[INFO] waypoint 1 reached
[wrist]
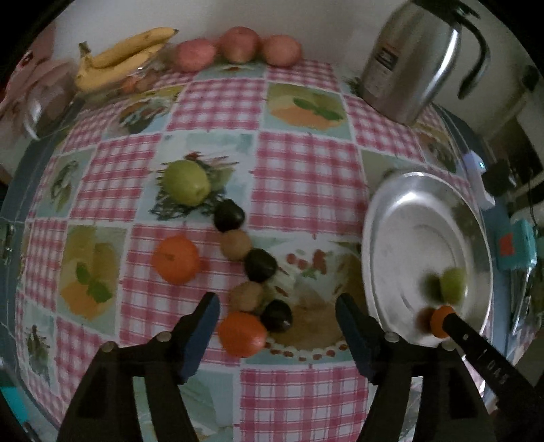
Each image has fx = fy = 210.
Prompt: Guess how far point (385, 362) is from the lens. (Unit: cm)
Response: 6.2 cm

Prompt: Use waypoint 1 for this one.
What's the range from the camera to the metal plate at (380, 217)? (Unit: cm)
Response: 19.3 cm

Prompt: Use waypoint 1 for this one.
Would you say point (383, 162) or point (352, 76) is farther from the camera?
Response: point (352, 76)

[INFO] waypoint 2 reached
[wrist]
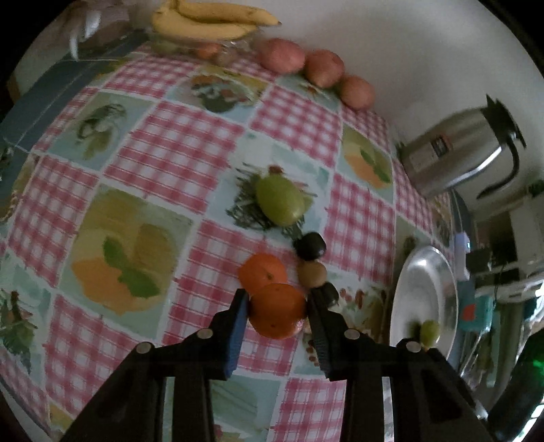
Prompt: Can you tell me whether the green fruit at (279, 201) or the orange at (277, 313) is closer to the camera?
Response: the orange

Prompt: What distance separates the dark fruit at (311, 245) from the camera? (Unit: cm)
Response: 19.2 cm

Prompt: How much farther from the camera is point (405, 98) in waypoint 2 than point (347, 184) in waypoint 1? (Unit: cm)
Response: 9.5 cm

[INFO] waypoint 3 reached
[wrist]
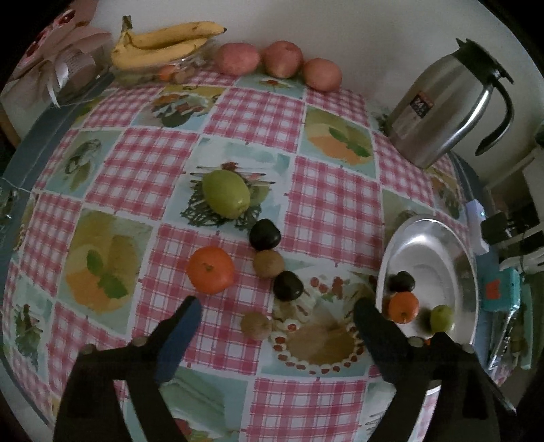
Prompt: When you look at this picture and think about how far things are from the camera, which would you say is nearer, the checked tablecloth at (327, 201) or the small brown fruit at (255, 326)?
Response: the small brown fruit

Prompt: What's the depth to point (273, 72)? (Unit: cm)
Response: 28.4 cm

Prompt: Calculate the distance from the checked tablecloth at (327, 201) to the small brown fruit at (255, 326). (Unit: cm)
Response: 15.1 cm

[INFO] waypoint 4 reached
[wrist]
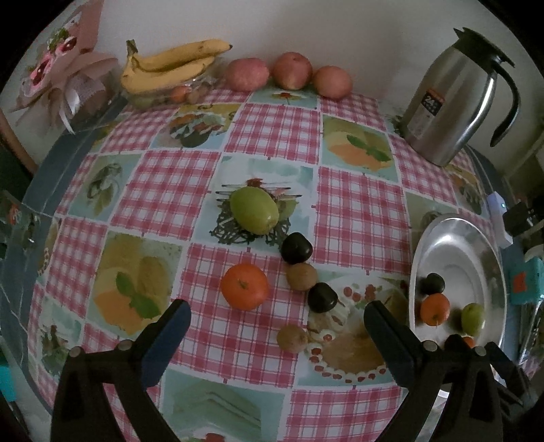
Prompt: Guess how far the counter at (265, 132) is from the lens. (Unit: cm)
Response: 25.7 cm

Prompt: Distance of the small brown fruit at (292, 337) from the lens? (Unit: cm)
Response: 15.3 cm

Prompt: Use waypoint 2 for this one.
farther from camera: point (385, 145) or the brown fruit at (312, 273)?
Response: point (385, 145)

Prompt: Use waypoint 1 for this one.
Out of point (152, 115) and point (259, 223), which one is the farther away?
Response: point (152, 115)

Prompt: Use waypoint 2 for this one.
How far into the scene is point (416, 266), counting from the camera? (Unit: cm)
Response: 27.1 cm

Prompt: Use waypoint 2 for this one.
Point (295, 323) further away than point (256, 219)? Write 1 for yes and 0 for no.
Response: 0

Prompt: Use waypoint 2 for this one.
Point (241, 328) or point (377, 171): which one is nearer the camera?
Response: point (241, 328)

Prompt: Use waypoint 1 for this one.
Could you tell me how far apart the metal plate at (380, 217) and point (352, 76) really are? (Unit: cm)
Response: 30.8 cm

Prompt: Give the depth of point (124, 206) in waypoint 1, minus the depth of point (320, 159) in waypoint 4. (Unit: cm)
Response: -6.4 cm

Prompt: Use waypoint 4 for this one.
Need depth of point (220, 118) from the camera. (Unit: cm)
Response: 26.8 cm

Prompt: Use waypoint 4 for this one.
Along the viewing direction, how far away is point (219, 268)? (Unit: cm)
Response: 19.2 cm

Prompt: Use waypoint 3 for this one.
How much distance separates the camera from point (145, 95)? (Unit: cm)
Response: 23.3 cm

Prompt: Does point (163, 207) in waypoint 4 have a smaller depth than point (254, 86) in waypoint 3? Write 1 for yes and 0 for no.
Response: 1

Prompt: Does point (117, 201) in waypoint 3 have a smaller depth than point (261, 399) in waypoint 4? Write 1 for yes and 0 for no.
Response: 0

